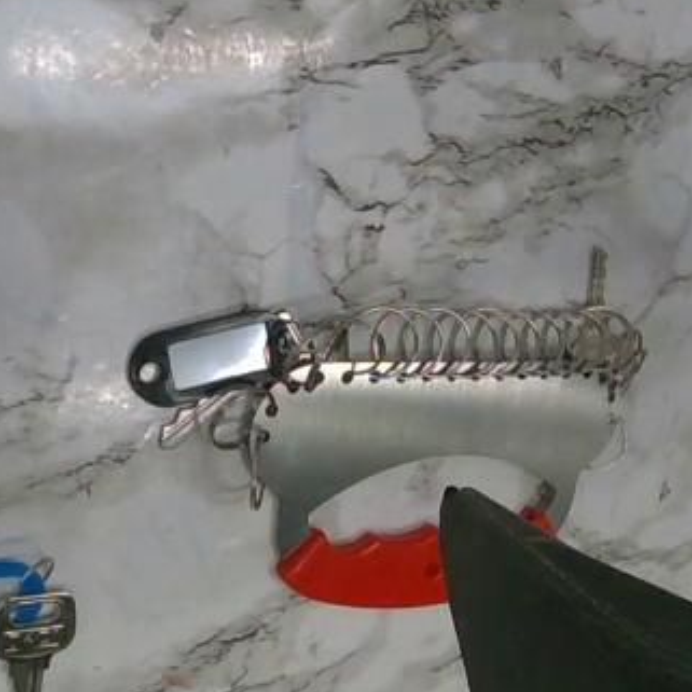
fingertips to the blue key at pixel <29, 632>, forward component along the approach axis only? -> Ignoring sideways offset, the blue key at pixel <29, 632> is ahead of the fingertips along the gripper's axis by 21 millimeters.
how far left or right do the fingers have to go to be in line with the blue key at pixel <29, 632> -> With respect to the gripper tips, the lateral displacement of the blue key at pixel <29, 632> is 52 millimeters left.
